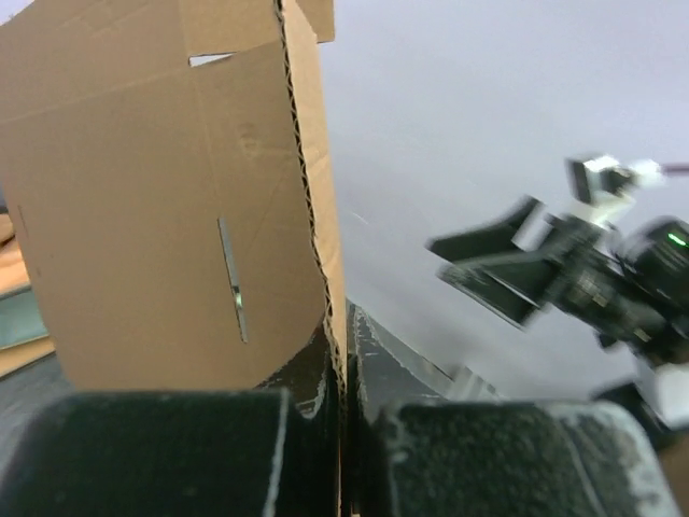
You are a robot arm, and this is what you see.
How far from pixel (484, 220) is pixel (395, 343) (centimeters)? No need to be exact.
=> Best guess: 33 cm.
Of pixel (635, 181) and pixel (348, 84), which lies nearer to the camera?
=> Pixel (635, 181) is the nearer one.
What's the depth of pixel (506, 375) in this frame (centimeters)? No need to be exact.
=> Estimated at 88 cm.
Check which of pixel (484, 220) and pixel (395, 343) is farther from the camera.
=> It would be pixel (395, 343).
From where the camera stands, is pixel (654, 218) or pixel (523, 353) closer?
=> Pixel (654, 218), I think.
